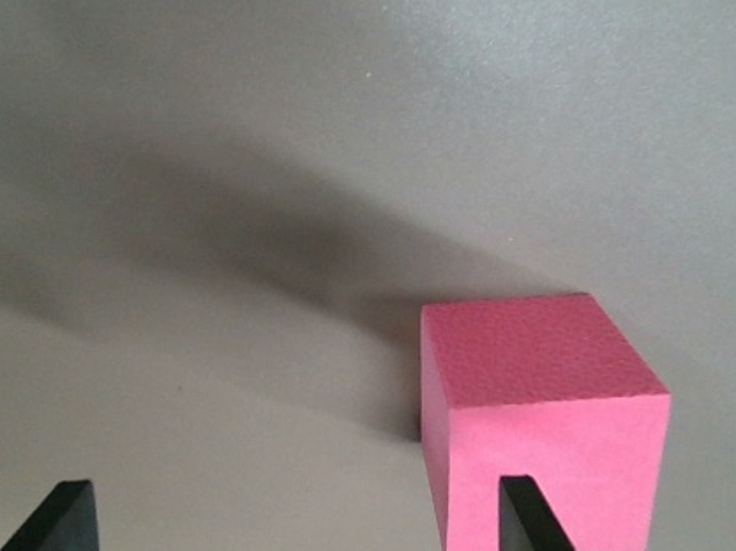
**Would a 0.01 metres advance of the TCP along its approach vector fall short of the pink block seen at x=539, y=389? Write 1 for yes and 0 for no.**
1

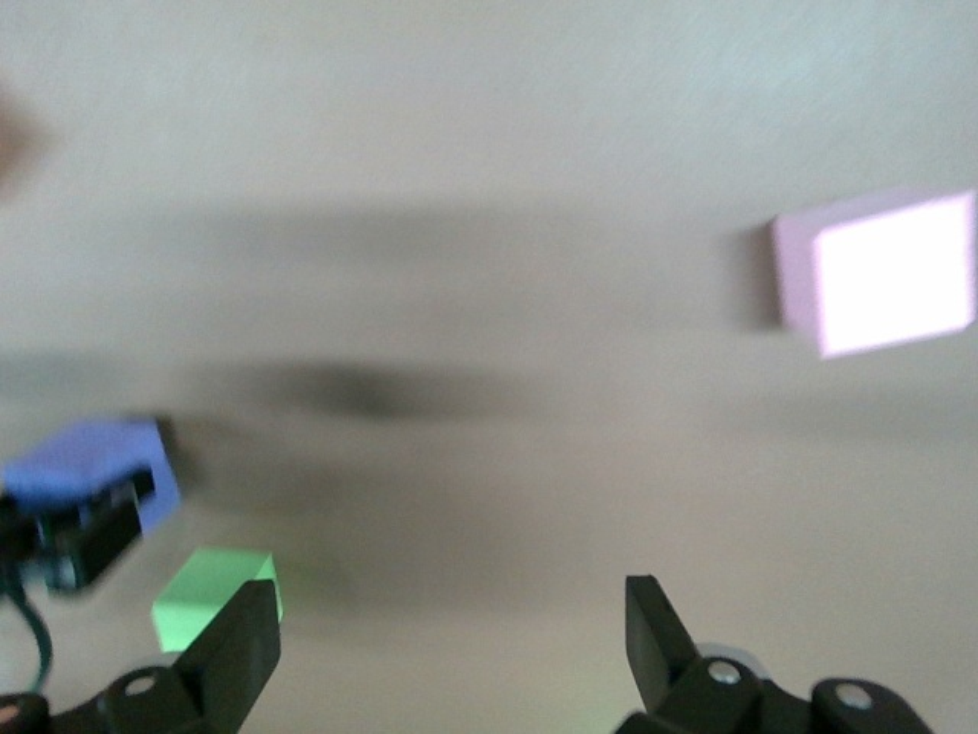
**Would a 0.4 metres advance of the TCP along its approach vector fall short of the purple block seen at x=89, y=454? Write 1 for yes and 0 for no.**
0

